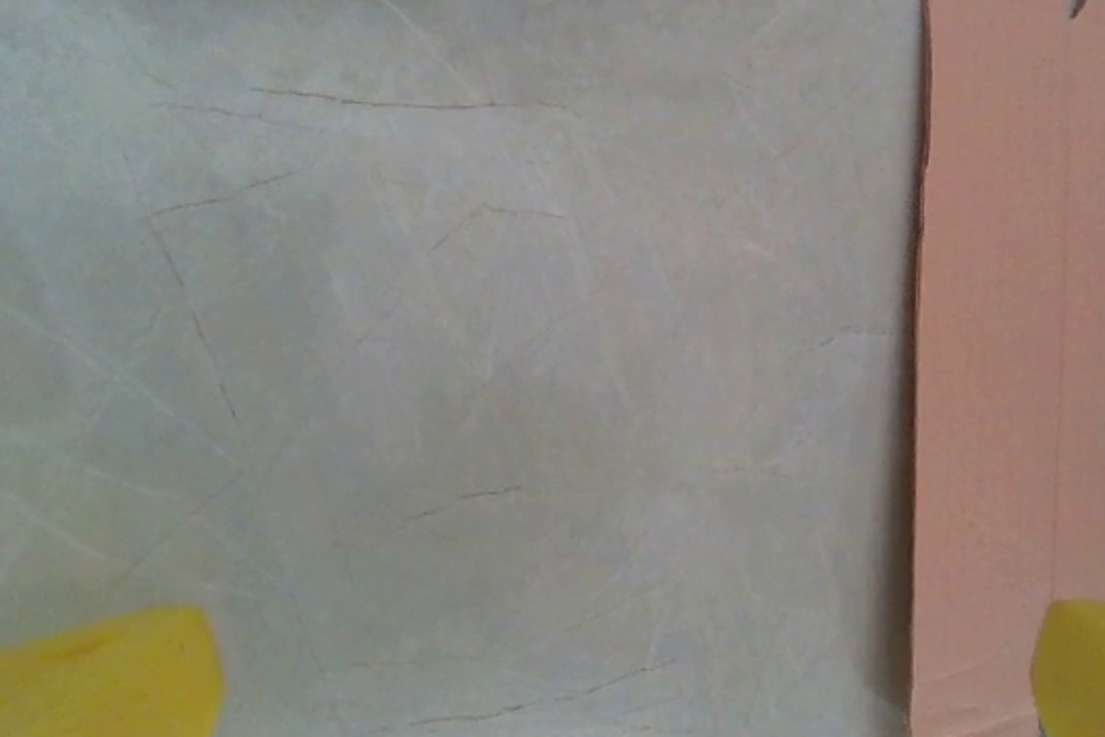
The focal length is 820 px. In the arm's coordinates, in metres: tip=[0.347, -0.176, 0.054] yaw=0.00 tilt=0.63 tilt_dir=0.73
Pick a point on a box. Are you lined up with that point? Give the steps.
Box: pixel (1087, 316)
Going straight down, the gripper lands at: (514, 562)
Gap right in the image ≈ 0.132 m
Gap up in the image ≈ 0.034 m
Image right, in the arm's axes = (cos(yaw), sin(yaw)) = (cos(0.00), sin(0.00)) = (1.000, 0.000)
Image up, in the arm's axes = (-sin(yaw), cos(yaw)) = (0.000, 1.000)
Move = gap right × image right + gap up × image up = 0.132 × (1.000, 0.000) + 0.034 × (0.000, 1.000) = (0.132, 0.034) m
Goal = tip + move = (0.347, -0.176) + (0.132, 0.034) = (0.479, -0.142) m
Distance to move = √(0.132² + 0.034²) = 0.136 m
Lined up (within 0.02 m)? 0.136 ≥ 0.02, so no
